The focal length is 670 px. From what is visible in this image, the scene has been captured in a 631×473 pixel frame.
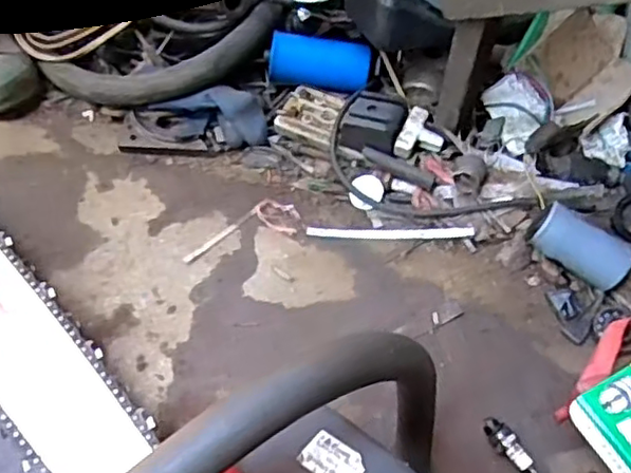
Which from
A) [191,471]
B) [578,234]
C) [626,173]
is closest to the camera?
[191,471]

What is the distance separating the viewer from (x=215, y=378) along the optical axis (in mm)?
519

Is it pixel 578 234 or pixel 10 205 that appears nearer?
pixel 578 234

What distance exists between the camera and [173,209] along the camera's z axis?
598 mm

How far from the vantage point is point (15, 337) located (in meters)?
0.504

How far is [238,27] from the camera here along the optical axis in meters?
0.603

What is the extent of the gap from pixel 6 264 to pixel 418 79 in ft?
1.274

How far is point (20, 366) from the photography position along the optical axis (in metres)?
0.492

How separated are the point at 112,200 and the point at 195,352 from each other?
16.8 centimetres

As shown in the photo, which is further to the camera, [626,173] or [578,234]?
[626,173]

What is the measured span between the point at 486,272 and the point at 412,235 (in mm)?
69

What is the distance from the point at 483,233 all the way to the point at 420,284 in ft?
0.233

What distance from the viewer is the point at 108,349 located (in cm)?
52.9

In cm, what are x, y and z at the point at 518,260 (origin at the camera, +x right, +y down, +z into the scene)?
(17.1, 2.0, 56.5)

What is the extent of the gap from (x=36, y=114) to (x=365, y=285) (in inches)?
14.41

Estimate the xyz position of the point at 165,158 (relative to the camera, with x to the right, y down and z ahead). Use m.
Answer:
(-0.139, -0.072, 0.621)

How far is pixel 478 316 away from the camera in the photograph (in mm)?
548

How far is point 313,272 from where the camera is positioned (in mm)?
566

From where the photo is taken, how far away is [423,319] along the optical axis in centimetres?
54.3

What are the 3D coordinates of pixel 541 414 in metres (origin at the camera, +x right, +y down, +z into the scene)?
(0.171, 0.135, 0.507)

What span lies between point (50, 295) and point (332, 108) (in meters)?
0.297

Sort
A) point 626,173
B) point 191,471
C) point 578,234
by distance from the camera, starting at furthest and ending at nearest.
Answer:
point 626,173 > point 578,234 > point 191,471

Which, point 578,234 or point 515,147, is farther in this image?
point 515,147
